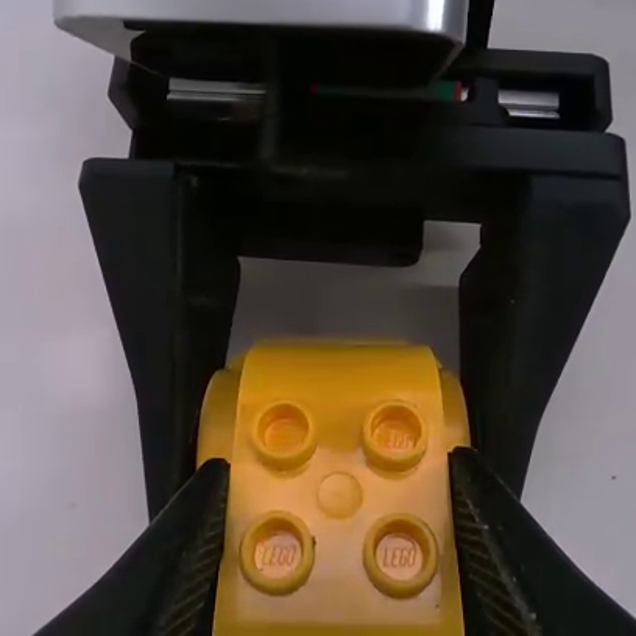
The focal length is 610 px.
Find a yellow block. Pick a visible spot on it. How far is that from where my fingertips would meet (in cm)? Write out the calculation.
Where the fingertips would meet: at (334, 488), depth ≈ 9.5 cm
Yellow block: at (337, 434), depth ≈ 9.2 cm
Ahead = object depth - fingertip depth = 9.2 - 9.5 = -0.3 cm
Right of the fingertips ≈ 0.0 cm
Down from the fingertips ≈ -0.9 cm
Straight-line distance = sqrt(ahead^2 + right^2 + down^2) = sqrt((-0.3)^2 + 0.0^2 + (-0.9)^2) = 0.9 cm
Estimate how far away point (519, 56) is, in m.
0.12
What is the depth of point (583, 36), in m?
0.26
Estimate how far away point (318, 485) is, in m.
0.09
